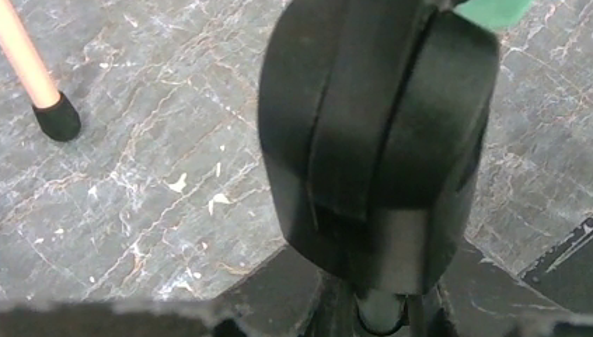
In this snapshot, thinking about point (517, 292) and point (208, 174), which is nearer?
point (517, 292)

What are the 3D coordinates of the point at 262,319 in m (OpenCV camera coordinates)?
(-0.004, 0.017, 0.073)

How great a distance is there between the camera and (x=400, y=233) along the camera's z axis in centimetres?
7.1

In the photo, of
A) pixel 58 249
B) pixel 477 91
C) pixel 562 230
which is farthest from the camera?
pixel 58 249

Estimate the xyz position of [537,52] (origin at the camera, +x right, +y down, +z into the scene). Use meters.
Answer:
(0.153, -0.073, 0.363)

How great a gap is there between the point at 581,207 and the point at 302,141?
306 millimetres

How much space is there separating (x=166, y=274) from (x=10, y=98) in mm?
143

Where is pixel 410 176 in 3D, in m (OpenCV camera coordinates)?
(0.012, 0.001, 0.065)

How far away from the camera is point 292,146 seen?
6.9 centimetres

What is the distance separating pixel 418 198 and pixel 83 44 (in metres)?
0.360

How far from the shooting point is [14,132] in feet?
1.213

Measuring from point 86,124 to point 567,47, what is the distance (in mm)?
295

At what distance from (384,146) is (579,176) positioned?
31.0 centimetres

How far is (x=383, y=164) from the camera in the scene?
0.065 m

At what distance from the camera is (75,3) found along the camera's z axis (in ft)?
1.306

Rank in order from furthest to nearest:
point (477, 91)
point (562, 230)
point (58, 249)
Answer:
point (58, 249)
point (562, 230)
point (477, 91)

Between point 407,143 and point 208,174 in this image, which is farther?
point 208,174

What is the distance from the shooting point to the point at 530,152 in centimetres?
34.0

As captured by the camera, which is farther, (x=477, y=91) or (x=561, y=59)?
(x=561, y=59)

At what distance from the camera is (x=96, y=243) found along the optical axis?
343 mm

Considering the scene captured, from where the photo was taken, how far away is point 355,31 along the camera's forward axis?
0.061 m

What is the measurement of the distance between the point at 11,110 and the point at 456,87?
361mm

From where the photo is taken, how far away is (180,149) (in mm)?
358
